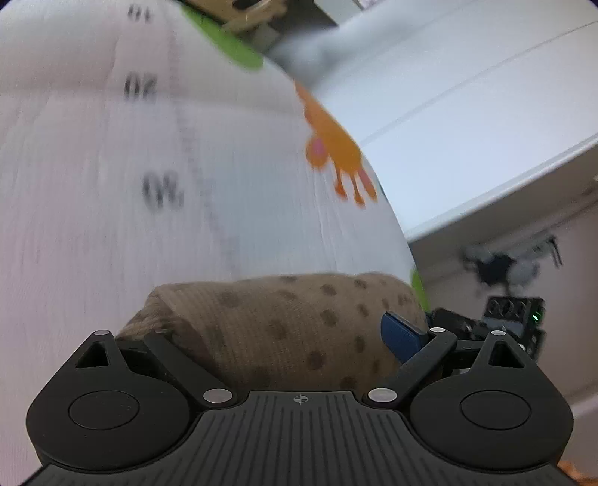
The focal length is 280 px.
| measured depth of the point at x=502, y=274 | 942 millimeters |
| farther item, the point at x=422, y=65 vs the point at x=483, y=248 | The point at x=483, y=248 |
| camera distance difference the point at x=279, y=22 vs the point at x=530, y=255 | 484 millimeters |
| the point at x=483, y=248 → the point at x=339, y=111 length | 812 millimeters |
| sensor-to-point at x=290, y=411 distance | 55 millimeters |
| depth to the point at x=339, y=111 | 1032 millimeters |
